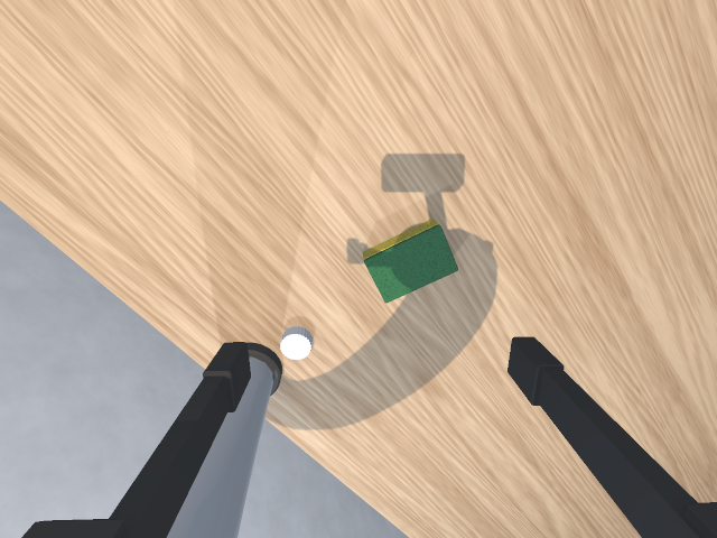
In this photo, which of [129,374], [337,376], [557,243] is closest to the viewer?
[557,243]

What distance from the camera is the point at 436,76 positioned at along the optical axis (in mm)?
369

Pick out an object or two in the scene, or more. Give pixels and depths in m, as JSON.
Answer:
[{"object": "sponge", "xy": [410, 260], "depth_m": 0.409}, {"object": "cap", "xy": [296, 343], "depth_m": 0.462}]

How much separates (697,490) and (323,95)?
946mm

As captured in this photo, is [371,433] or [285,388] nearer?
[285,388]

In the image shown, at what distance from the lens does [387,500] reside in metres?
0.615

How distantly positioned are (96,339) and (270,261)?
393 millimetres

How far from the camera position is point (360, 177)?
40.4 centimetres

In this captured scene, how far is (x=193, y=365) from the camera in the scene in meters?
0.732

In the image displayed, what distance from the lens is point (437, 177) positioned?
0.409 m

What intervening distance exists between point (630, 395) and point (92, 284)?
0.957 m

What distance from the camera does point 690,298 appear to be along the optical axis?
1.606ft

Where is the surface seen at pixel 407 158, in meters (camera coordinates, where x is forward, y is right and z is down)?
(0.399, 0.056, -0.127)

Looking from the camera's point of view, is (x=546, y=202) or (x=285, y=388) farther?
(x=285, y=388)

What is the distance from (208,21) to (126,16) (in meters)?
0.079

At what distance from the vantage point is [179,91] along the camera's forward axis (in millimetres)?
362

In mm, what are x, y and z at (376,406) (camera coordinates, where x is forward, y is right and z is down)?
(534, 29, 212)

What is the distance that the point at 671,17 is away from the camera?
14.15 inches
